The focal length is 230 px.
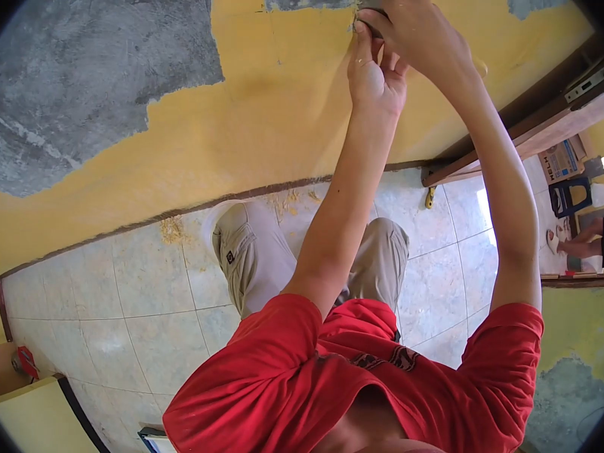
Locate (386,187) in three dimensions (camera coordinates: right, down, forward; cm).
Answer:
(35.9, -16.6, 93.2)

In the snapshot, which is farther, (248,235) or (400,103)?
(248,235)

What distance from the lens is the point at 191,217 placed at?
0.87 m

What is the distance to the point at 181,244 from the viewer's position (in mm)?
832

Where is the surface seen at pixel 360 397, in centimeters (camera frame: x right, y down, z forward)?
(6.2, 17.8, 18.9)

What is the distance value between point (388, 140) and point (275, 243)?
316mm

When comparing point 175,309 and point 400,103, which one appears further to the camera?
point 175,309

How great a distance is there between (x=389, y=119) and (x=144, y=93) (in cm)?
32.3

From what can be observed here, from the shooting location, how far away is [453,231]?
935mm

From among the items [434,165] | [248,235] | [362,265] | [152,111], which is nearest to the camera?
[152,111]

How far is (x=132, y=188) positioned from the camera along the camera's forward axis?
0.49 m

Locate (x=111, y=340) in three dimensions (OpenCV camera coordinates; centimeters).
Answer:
(-94.0, 56.1, 74.8)

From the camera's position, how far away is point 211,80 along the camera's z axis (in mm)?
256

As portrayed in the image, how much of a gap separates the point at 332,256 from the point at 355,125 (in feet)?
0.58

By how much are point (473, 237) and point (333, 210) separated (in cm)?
106.7

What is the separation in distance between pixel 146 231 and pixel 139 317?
38.2 centimetres

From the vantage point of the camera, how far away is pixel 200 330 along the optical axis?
0.80 metres

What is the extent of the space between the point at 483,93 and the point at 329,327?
494 mm

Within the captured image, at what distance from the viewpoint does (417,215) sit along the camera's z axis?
934 mm

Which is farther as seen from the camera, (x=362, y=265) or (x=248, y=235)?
(x=362, y=265)

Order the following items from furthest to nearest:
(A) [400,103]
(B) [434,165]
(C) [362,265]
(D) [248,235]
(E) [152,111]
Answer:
(B) [434,165]
(C) [362,265]
(D) [248,235]
(E) [152,111]
(A) [400,103]

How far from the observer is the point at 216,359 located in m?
0.20

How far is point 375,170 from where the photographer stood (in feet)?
0.89
